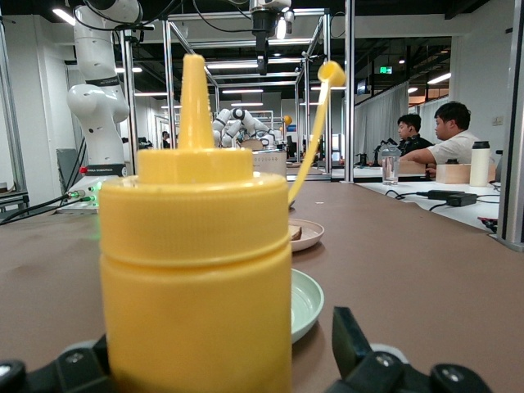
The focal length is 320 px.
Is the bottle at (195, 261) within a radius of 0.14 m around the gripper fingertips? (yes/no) Yes
